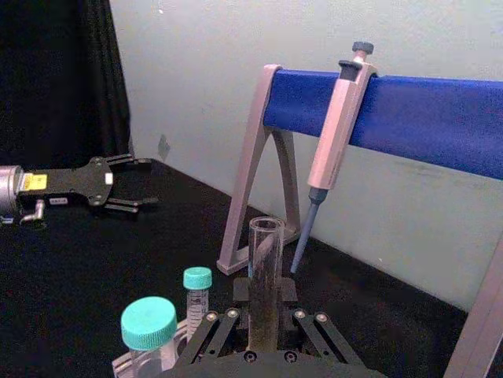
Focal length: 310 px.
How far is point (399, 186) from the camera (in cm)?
40.7
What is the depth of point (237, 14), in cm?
54.0
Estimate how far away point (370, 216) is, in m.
0.450
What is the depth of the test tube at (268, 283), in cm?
14.5
